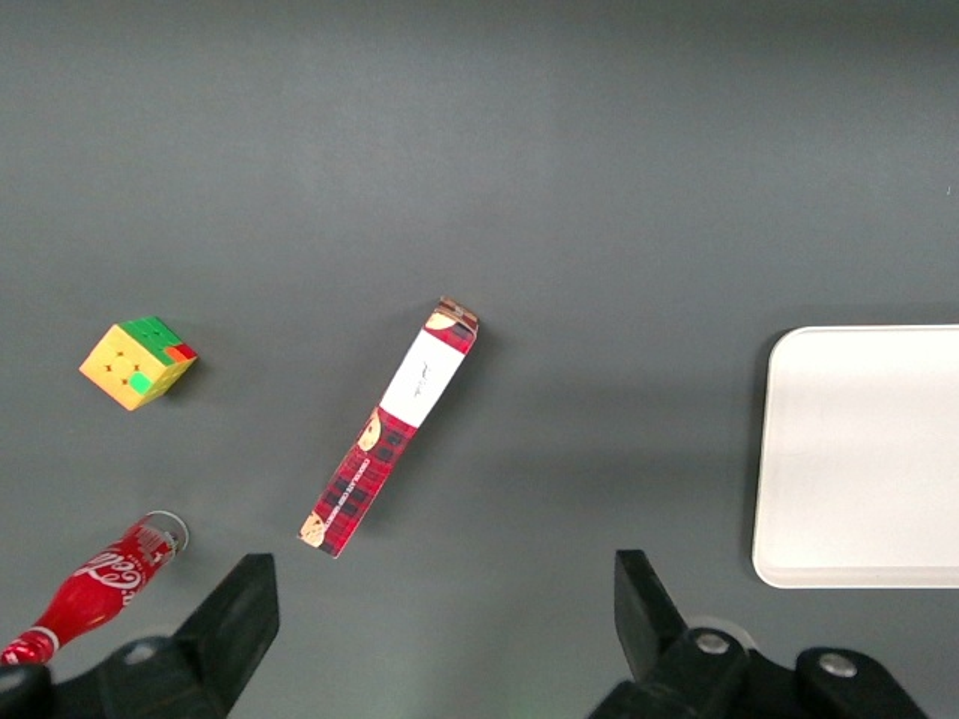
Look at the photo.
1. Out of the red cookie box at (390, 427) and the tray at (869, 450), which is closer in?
The red cookie box
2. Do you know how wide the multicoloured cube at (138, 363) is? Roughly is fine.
70 millimetres
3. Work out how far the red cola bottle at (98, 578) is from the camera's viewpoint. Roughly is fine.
467 millimetres
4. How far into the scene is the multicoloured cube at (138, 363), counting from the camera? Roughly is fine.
494 millimetres
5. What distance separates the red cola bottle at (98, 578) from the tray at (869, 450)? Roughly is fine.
696 millimetres
